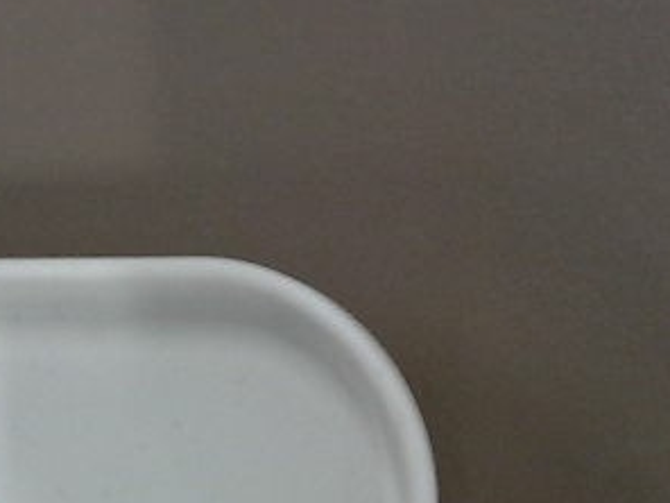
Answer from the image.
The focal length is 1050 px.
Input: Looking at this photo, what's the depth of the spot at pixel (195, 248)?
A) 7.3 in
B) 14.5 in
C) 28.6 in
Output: A
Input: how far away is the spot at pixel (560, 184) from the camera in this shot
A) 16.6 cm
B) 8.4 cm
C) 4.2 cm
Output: A
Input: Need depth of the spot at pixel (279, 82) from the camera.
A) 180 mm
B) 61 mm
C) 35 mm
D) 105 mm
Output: A
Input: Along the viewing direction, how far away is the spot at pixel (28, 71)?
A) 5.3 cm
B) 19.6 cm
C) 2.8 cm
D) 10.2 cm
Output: B
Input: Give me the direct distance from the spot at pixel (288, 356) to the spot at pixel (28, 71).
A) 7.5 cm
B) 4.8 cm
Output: A
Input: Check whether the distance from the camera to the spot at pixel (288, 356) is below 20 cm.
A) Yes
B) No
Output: A
